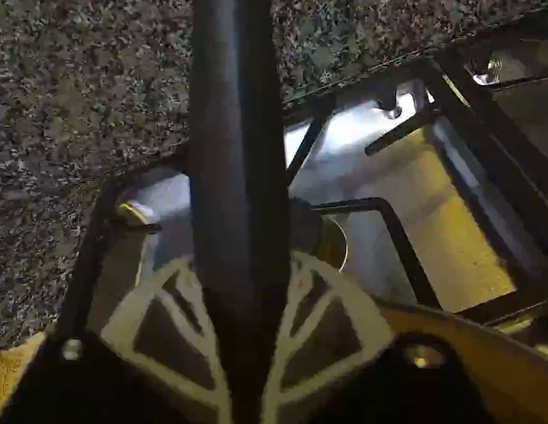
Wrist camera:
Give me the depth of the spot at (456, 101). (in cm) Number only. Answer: 34.5
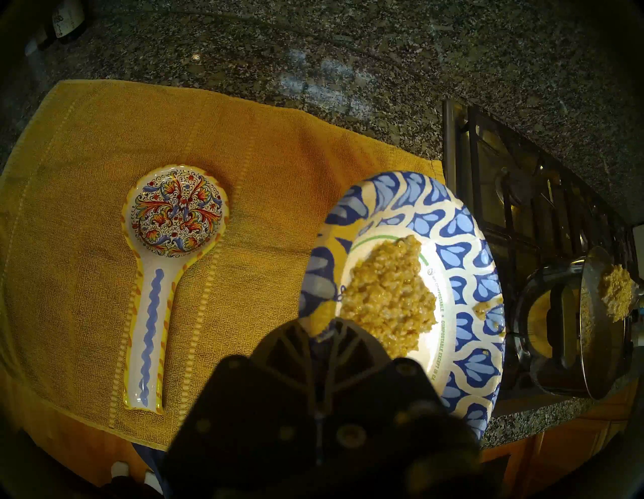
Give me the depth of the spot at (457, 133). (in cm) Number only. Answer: 39.7
